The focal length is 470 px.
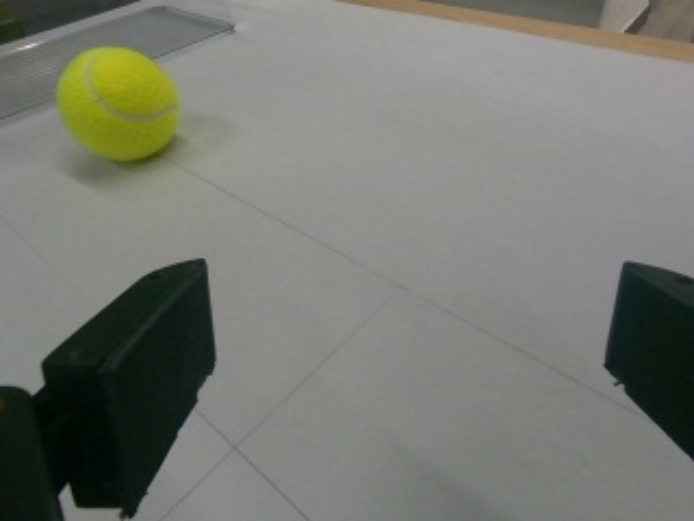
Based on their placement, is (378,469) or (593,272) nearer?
(378,469)

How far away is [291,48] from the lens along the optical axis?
425 mm

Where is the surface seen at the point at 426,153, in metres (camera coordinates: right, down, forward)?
(0.048, -0.065, 0.283)

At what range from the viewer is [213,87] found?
1.244ft

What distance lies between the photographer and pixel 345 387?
17.5 centimetres

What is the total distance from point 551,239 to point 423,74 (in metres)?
0.198

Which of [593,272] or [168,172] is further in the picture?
[168,172]

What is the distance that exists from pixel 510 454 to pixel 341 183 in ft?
0.555

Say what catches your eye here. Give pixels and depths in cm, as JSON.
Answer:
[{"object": "ball", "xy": [118, 103], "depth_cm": 27.1}]

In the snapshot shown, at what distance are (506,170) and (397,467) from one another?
17.8cm

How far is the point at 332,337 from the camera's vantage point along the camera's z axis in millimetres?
193

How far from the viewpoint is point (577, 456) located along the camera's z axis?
148mm

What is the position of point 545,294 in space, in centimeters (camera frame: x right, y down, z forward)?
(8.5, 1.4, 19.7)

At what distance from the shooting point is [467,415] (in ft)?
0.533

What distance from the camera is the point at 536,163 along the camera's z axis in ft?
0.868

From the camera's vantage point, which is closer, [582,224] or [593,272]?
[593,272]

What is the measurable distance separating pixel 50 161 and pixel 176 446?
24.4 centimetres

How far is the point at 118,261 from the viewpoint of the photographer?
24.0 centimetres
